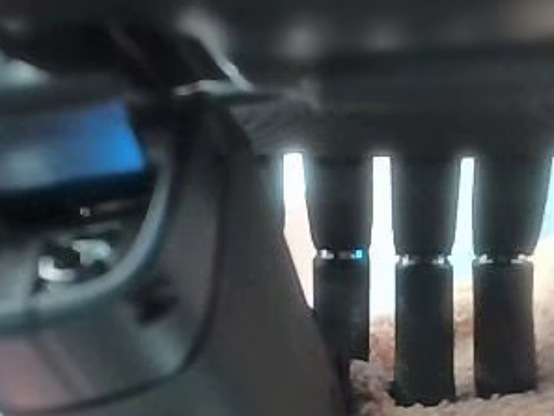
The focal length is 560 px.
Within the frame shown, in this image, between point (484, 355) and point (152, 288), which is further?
point (484, 355)

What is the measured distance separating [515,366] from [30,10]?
0.309 feet

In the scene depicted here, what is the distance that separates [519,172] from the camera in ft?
0.322

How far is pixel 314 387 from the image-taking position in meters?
0.080

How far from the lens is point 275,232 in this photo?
0.072 m

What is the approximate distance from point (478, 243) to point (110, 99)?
77 millimetres

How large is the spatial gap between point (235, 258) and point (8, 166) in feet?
0.074

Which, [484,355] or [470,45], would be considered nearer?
[470,45]

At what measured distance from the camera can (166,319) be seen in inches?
2.16

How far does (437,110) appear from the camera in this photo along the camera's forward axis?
6.1 cm

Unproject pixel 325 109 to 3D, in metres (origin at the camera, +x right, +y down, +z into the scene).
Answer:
(0.005, -0.010, 0.062)

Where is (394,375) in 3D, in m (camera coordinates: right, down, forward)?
(0.023, 0.034, 0.108)

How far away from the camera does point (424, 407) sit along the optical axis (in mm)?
99

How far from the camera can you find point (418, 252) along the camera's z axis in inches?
4.35

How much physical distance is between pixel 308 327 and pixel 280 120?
3.1cm

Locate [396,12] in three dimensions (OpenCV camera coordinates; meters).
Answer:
(0.010, -0.017, 0.050)

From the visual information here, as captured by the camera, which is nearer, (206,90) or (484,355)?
(206,90)

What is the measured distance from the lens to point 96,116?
0.057m

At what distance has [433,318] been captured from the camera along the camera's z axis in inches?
4.19
